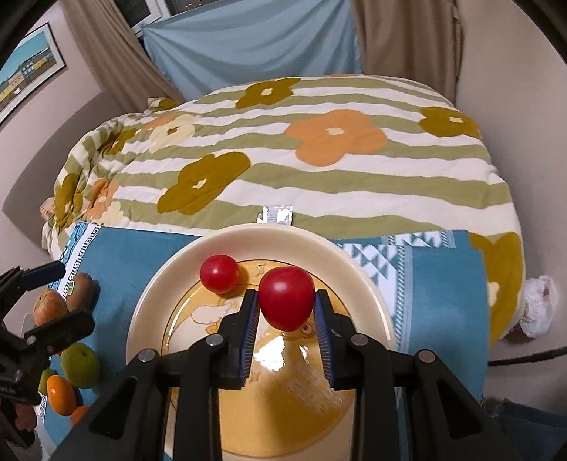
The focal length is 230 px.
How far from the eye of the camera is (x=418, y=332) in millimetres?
131

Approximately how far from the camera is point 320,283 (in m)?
0.17

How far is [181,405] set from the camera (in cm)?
4.2

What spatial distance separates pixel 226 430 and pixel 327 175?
0.51m

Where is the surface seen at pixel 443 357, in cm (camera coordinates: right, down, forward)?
(11.4, 8.9, 11.3)

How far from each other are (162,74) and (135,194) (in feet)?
3.58

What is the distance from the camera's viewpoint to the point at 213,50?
40.51 inches

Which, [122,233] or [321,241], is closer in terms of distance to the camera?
[321,241]

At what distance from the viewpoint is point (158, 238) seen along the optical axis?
0.26 meters

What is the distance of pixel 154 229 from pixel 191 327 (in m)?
0.47

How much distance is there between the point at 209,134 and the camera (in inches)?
30.86

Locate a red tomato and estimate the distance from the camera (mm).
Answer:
(286, 297), 106 mm

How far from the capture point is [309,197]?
1.618ft

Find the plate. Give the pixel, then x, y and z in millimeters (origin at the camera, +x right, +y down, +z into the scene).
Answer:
(180,267), at (-90, 32, 181)

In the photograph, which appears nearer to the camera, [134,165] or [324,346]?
[324,346]

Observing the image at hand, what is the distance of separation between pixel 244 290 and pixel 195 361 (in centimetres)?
12.0

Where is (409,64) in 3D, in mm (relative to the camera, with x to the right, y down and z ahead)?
(648, -872, 800)

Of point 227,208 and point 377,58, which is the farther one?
point 377,58

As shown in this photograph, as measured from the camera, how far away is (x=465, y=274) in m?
0.14
